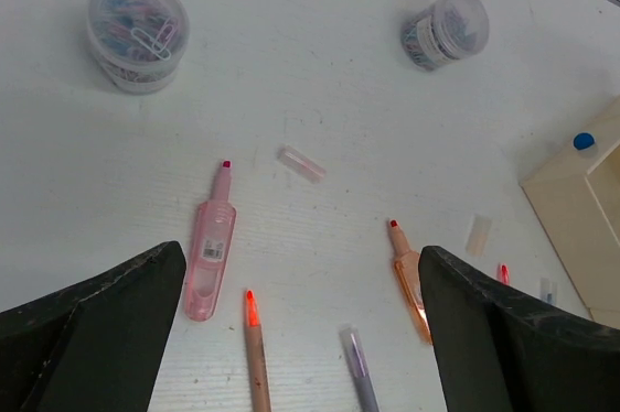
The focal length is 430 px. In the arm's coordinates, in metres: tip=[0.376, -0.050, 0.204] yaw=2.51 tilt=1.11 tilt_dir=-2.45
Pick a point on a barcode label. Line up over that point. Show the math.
Barcode label: at (214, 248)
Spot straight below the gripper: (200, 267)
Offset right in the image: about 0.009 m
Offset up in the image: about 0.014 m
Image right, in the arm's axes = (cos(yaw), sin(yaw)) = (cos(2.51), sin(2.51)) = (-0.807, 0.590)
Image up, in the arm's axes = (-sin(yaw), cos(yaw)) = (-0.590, -0.807)
Move = offset right * image right + offset up * image up = 0.009 * (-0.807, 0.590) + 0.014 * (-0.590, -0.807) = (-0.016, -0.006) m
Target = tip + move = (0.376, -0.050) + (-0.016, -0.006) = (0.360, -0.056) m
Length of the move = sqrt((-0.016)^2 + (-0.006)^2) = 0.017 m
Lined up to begin with (within 0.02 m)? 0.017 < 0.02, so yes
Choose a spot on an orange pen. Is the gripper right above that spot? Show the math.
Orange pen: at (405, 264)
Spot straight below the gripper: (200, 267)
Offset right in the image: about 0.175 m
Offset up in the image: about 0.006 m
Image right, in the arm's axes = (cos(yaw), sin(yaw)) = (cos(2.51), sin(2.51)) = (-0.807, 0.590)
Image up, in the arm's axes = (-sin(yaw), cos(yaw)) = (-0.590, -0.807)
Move = offset right * image right + offset up * image up = 0.175 * (-0.807, 0.590) + 0.006 * (-0.590, -0.807) = (-0.145, 0.098) m
Target = tip + move = (0.376, -0.050) + (-0.145, 0.098) = (0.231, 0.048) m
Length of the move = sqrt((-0.145)^2 + 0.098^2) = 0.175 m
Lined up (within 0.02 m)? 0.175 >= 0.02, so no
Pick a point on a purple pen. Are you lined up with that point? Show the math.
Purple pen: at (349, 334)
Spot straight below the gripper: (200, 267)
Offset right in the image: about 0.124 m
Offset up in the image: about -0.051 m
Image right, in the arm's axes = (cos(yaw), sin(yaw)) = (cos(2.51), sin(2.51)) = (-0.807, 0.590)
Image up, in the arm's axes = (-sin(yaw), cos(yaw)) = (-0.590, -0.807)
Move = offset right * image right + offset up * image up = 0.124 * (-0.807, 0.590) + (-0.051) * (-0.590, -0.807) = (-0.070, 0.114) m
Target = tip + move = (0.376, -0.050) + (-0.070, 0.114) = (0.306, 0.064) m
Length of the move = sqrt((-0.070)^2 + 0.114^2) = 0.134 m
Lined up (within 0.02 m)? 0.134 >= 0.02, so no
